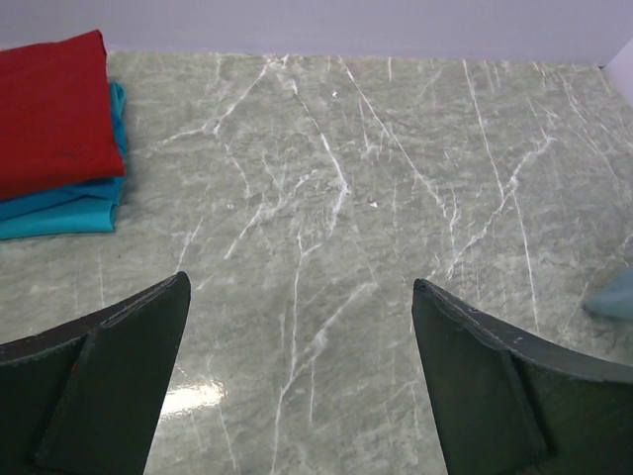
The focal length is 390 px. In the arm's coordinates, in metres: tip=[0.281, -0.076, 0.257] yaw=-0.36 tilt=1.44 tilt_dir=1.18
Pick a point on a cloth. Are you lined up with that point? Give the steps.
Cloth: at (57, 142)
Going straight down, the gripper lands at: (254, 397)
Gap right in the image ≈ -0.201 m
Gap up in the image ≈ 0.191 m
Image right, in the arm's axes = (cos(yaw), sin(yaw)) = (cos(-0.36), sin(-0.36)) = (0.936, -0.352)
Image up, in the arm's axes = (-sin(yaw), cos(yaw)) = (0.352, 0.936)
Move = gap right * image right + gap up * image up = -0.201 * (0.936, -0.352) + 0.191 * (0.352, 0.936) = (-0.121, 0.250) m
Goal = tip + move = (0.281, -0.076) + (-0.121, 0.250) = (0.160, 0.174) m
Distance to move = sqrt((-0.121)^2 + 0.250^2) = 0.278 m
Lined up (within 0.02 m)? 0.278 >= 0.02, so no
